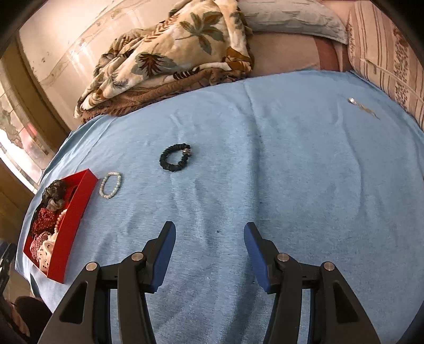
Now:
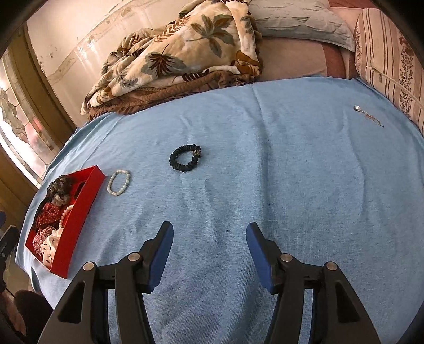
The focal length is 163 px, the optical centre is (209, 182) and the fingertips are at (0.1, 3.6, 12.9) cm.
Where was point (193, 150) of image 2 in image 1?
[182, 149]
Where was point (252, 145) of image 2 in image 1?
[243, 141]
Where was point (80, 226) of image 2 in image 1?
[75, 231]
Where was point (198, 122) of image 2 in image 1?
[188, 121]
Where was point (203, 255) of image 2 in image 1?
[192, 257]
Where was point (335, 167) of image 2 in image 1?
[330, 160]
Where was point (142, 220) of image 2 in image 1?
[133, 223]
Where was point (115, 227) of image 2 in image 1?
[107, 230]
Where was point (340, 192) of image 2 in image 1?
[336, 186]
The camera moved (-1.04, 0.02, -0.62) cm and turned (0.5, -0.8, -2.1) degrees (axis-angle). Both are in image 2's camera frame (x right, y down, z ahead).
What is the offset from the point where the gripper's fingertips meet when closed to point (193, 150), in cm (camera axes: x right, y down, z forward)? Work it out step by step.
In image 1: (182, 149)
Lens distortion: small
With the camera's turn undone = (182, 149) rotated by (-0.5, 0.8, 2.1) degrees = (186, 150)
Shift in x = 186 - 193 = -7 px, too small to triangulate
Depth by eye: about 26.9 cm
Right of the camera: about -2.7 cm
Down from the camera: about -5.5 cm
Offset = (right, down, depth) - fingertips = (-2.7, -5.5, 26.9) - (0.1, 3.6, 12.9) = (-2.8, -9.1, 14.0) cm
Between the fingers? no
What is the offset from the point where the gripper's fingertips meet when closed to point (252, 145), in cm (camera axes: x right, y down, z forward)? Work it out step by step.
In image 1: (243, 141)
Lens distortion: small
With the camera's turn undone = (243, 141) rotated by (-0.5, 0.8, 2.1) degrees = (247, 144)
Shift in x = 247 - 252 = -5 px, too small to triangulate
Depth by eye: about 23.7 cm
Right of the camera: about 6.6 cm
Down from the camera: about -5.7 cm
Offset = (right, down, depth) - fingertips = (6.6, -5.7, 23.7) - (0.1, 3.6, 12.9) = (6.5, -9.3, 10.8) cm
Between the fingers? no
